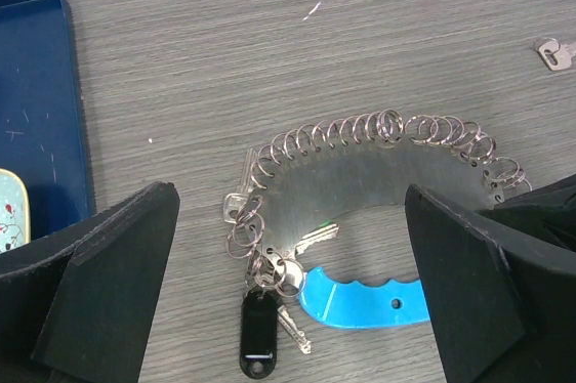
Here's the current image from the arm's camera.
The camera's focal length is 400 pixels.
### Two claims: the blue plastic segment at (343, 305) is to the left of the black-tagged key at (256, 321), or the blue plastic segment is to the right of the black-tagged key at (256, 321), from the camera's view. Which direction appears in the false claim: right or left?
left

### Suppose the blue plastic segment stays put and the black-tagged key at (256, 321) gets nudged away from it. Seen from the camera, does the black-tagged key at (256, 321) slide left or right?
left

